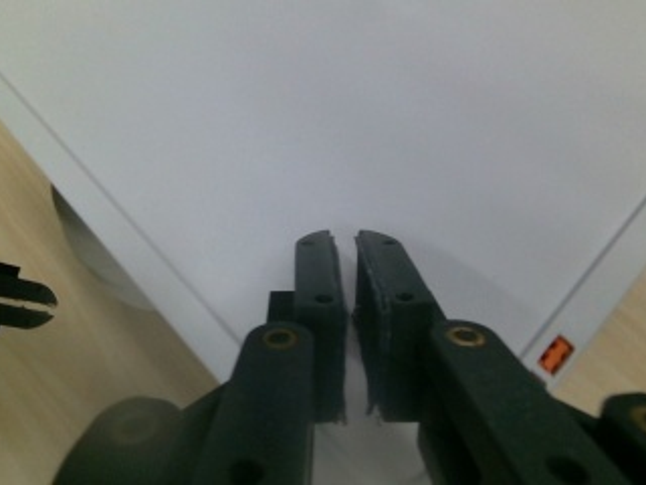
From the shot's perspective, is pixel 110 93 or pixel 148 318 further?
pixel 148 318

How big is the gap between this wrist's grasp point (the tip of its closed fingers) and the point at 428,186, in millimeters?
39

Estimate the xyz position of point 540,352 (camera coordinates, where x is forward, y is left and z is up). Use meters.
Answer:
(0.108, -0.052, -0.027)

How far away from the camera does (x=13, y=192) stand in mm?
322

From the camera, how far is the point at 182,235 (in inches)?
4.87

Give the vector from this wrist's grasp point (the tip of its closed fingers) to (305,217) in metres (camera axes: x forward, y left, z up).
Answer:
(0.010, 0.009, 0.013)

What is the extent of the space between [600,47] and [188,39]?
140mm

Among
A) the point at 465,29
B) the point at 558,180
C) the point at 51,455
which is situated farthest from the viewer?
the point at 51,455

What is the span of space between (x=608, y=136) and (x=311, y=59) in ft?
0.32

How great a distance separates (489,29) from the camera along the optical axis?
15.3 cm

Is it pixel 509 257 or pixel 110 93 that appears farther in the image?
pixel 110 93

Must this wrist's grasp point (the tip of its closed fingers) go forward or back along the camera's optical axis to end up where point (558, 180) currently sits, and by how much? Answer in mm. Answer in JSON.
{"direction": "forward", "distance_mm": 18}

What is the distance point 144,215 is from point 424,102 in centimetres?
9.4

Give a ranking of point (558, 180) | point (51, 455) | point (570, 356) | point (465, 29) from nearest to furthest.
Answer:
point (570, 356), point (558, 180), point (465, 29), point (51, 455)

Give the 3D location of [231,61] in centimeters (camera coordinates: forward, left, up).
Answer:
(14.9, 3.2, 6.2)

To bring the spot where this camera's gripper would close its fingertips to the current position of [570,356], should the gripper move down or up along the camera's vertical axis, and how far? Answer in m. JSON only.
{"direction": "down", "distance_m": 0.022}

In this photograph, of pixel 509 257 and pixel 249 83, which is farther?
pixel 249 83

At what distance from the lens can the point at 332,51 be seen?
0.495ft

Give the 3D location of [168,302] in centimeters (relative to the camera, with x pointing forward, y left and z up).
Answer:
(11.4, 4.1, -1.6)

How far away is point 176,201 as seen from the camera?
0.420 ft

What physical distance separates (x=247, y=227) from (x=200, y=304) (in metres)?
0.03

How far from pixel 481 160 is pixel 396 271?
67 millimetres

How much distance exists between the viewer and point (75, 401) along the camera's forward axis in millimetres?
264

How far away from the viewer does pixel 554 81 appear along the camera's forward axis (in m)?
0.14

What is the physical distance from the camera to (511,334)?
106 millimetres

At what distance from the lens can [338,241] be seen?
4.16 inches

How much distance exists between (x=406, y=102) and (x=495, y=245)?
0.05 meters
